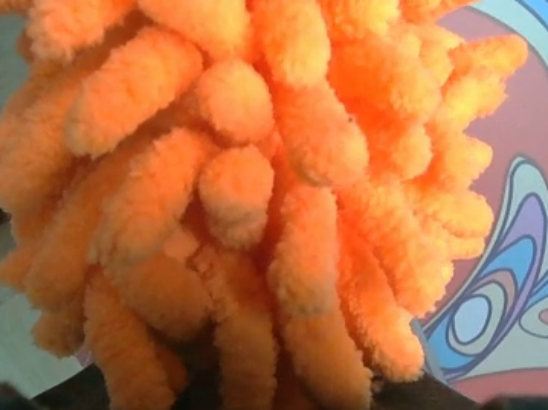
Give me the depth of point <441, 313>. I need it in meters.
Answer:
0.702 m, roughly.
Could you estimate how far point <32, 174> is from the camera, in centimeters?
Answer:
I'd say 8.1 cm.
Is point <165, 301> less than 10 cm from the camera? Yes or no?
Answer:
yes
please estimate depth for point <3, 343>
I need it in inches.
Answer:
Depth: 13.5 in.
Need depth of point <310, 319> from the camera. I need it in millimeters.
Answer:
About 80 mm from the camera.
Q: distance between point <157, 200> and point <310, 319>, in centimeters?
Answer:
Around 2.5 cm.
